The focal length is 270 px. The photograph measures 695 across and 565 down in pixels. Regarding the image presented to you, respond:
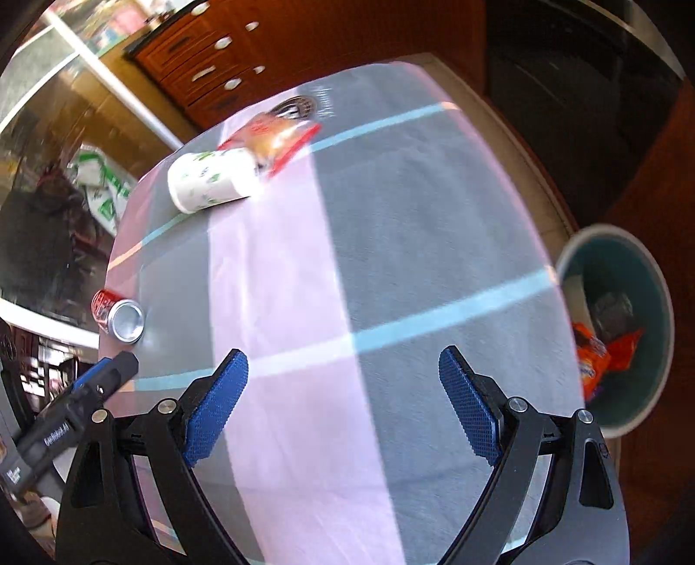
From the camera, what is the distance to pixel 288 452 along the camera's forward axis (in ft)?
0.564

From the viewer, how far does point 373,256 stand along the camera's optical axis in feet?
0.670

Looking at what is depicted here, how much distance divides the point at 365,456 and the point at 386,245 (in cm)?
15.8

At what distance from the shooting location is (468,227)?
18.7cm

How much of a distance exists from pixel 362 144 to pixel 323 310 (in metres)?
0.170

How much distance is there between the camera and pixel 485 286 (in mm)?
171

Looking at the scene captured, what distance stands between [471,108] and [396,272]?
0.996 metres

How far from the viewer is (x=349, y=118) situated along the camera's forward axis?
26.6 centimetres

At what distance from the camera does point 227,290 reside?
23.6 centimetres

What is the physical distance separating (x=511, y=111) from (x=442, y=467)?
0.935 metres

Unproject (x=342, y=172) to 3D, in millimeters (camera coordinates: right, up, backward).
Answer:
(-1, 102, -240)

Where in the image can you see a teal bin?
(617, 330)

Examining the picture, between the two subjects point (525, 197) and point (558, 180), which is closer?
point (558, 180)

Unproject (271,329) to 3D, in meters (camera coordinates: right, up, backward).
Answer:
(-0.059, -0.040, -0.210)

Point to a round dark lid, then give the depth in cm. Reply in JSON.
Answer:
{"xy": [297, 107], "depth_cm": 30.2}

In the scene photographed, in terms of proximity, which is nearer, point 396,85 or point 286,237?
point 286,237

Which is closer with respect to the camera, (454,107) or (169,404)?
(169,404)

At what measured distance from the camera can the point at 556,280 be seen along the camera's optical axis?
0.509ft

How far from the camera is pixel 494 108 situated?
0.683m
